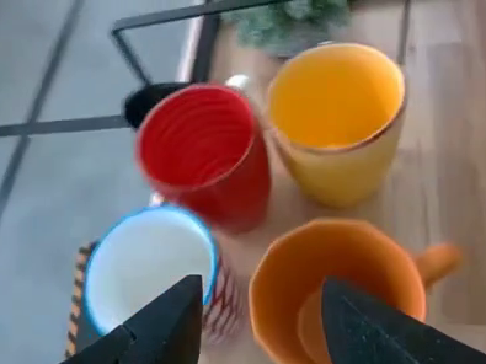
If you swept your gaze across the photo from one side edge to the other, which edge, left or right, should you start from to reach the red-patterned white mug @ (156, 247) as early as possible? left
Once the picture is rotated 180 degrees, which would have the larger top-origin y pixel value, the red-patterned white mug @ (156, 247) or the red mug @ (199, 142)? the red mug
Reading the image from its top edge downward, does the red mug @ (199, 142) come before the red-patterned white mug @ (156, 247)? yes
